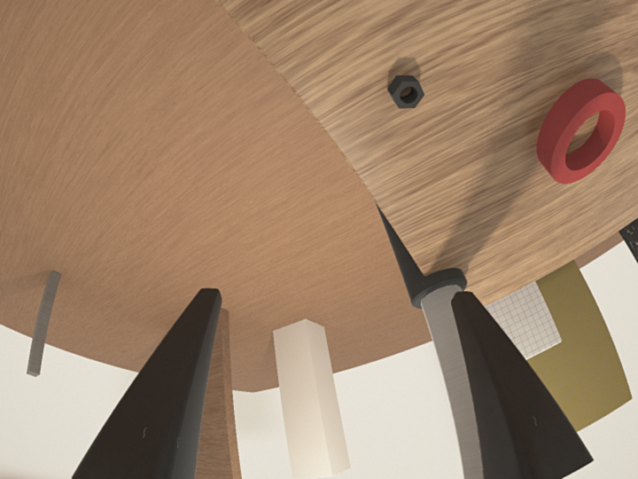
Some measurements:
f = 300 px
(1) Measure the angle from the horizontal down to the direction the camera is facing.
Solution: 36 degrees
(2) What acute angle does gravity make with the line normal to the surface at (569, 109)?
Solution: 90 degrees
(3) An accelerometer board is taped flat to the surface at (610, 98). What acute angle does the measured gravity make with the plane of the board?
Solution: 90 degrees
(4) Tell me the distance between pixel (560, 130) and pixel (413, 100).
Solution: 14.4 cm
